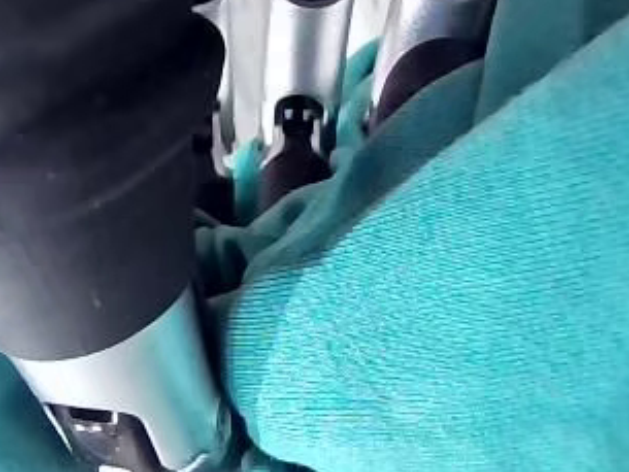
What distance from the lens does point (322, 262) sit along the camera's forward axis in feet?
0.241

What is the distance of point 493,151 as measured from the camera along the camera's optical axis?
0.068m

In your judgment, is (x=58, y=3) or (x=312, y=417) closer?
(x=58, y=3)

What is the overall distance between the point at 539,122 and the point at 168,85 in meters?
0.037

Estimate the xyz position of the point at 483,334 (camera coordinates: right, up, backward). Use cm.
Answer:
(1.7, -1.0, -6.9)

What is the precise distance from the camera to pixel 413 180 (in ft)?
0.234

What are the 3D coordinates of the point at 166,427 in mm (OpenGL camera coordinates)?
(-19, -25, -78)

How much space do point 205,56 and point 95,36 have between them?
1.4cm

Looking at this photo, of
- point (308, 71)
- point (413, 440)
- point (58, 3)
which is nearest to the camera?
point (58, 3)

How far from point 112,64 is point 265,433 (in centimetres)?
4.8

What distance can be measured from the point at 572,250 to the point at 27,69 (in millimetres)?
54

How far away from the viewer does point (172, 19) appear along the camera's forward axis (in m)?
0.063

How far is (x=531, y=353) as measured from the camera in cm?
6.9

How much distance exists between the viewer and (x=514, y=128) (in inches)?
2.66

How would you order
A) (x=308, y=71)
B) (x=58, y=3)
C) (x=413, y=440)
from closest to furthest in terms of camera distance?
(x=58, y=3), (x=413, y=440), (x=308, y=71)

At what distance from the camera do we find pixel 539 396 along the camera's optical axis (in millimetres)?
70

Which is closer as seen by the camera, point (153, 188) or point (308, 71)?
point (153, 188)

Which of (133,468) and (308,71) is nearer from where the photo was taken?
(133,468)

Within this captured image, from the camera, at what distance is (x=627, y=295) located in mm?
64

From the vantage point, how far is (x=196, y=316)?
0.249ft

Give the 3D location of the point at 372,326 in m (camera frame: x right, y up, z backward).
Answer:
(0.006, -0.010, -0.072)

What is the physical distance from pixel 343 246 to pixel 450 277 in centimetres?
1.2
